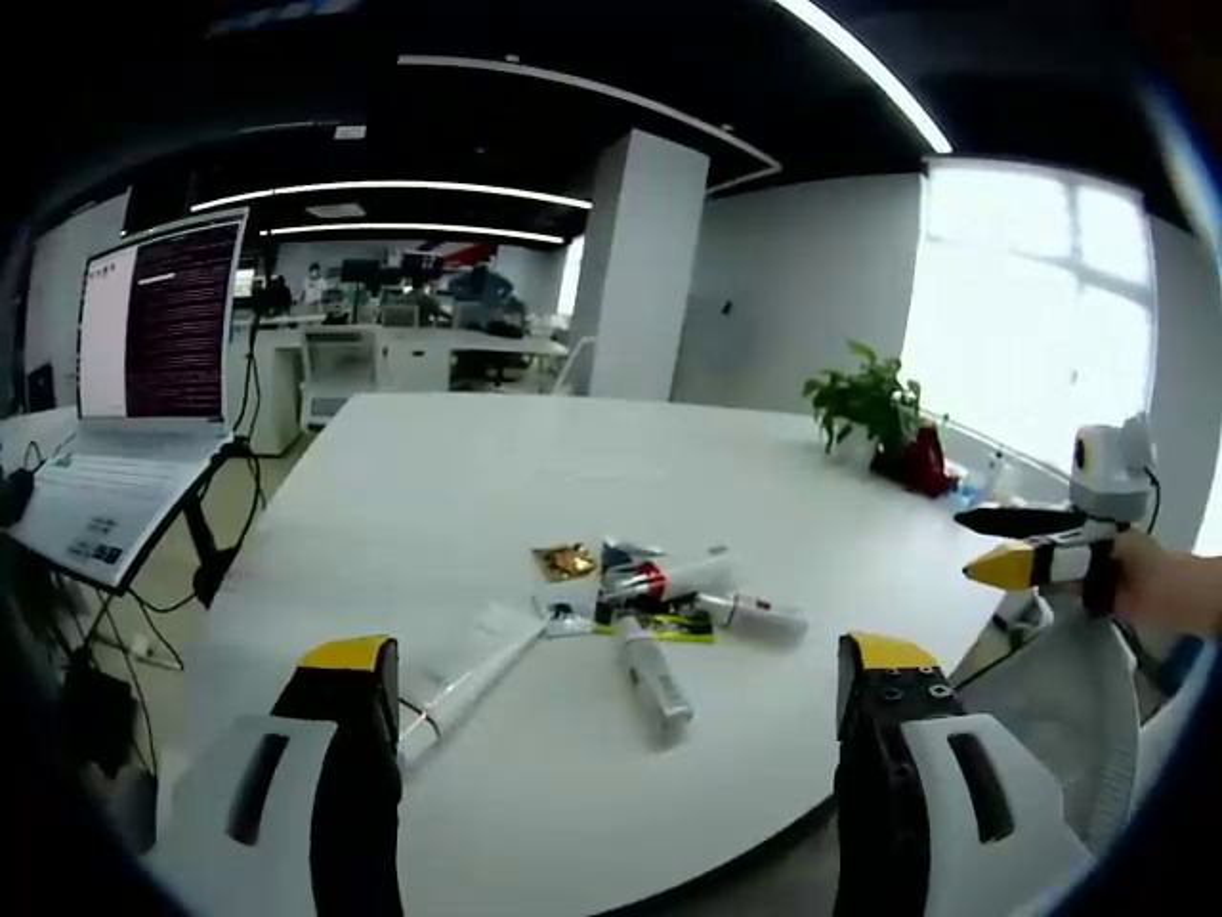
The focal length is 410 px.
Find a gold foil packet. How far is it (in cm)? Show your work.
Location: (566, 562)
Endpoints: (541, 566), (594, 558)
Size in the image = √((594 - 541)² + (566 - 558)²) = 54 px
True size ≈ 6.2 cm
Depth = focal length × true size / size in the image = 410 × 6.2 / 54 = 47.1 cm
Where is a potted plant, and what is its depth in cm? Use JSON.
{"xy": [867, 402], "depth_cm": 92.5}
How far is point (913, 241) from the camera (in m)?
1.874
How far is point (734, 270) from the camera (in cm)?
340.2
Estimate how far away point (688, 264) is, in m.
2.957
